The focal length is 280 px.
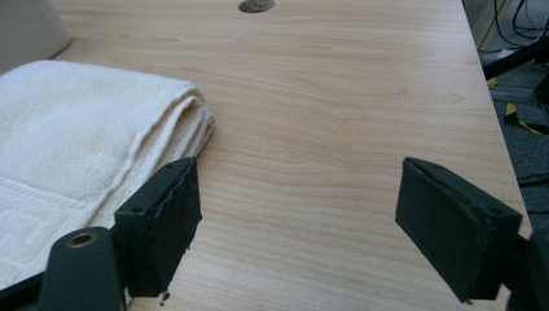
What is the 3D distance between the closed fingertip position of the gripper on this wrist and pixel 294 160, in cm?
8.3

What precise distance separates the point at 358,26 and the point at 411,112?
0.145m

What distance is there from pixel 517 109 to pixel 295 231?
1.338m

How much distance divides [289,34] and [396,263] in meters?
0.258

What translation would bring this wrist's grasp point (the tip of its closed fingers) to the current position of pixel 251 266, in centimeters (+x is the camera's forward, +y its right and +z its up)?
(3.7, -2.0, -5.0)

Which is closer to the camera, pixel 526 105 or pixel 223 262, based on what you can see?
pixel 223 262

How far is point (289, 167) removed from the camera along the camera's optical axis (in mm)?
191

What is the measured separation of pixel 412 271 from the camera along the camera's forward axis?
0.462ft

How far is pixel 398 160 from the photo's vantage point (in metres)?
0.187

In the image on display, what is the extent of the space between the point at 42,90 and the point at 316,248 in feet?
0.658

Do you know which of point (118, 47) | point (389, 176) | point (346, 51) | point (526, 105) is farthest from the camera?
point (526, 105)

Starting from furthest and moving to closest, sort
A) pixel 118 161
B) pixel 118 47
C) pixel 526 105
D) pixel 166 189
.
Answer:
pixel 526 105
pixel 118 47
pixel 118 161
pixel 166 189

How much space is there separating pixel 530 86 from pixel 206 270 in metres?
1.511

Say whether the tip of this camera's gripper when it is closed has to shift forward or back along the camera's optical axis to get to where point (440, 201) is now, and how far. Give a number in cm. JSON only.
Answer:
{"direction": "back", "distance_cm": 3.7}

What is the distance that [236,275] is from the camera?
0.147 metres

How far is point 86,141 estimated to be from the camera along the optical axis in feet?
0.522

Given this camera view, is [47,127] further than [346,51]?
No

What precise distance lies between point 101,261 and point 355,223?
0.134 meters

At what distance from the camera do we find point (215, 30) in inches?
13.10

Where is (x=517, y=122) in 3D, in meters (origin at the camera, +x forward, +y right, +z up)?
(1.044, 0.915, 0.127)

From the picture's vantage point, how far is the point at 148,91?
182 mm

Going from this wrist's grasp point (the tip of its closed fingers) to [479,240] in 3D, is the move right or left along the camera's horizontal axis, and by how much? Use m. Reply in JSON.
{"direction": "right", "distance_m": 0.038}

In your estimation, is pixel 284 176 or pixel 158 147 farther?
pixel 284 176

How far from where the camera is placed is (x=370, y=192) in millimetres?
173

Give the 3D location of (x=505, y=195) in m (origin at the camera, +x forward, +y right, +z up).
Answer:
(0.164, 0.137, -0.023)

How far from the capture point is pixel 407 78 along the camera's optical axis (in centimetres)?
24.3

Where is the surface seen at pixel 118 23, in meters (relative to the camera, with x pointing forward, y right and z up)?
(0.370, -0.206, 0.176)
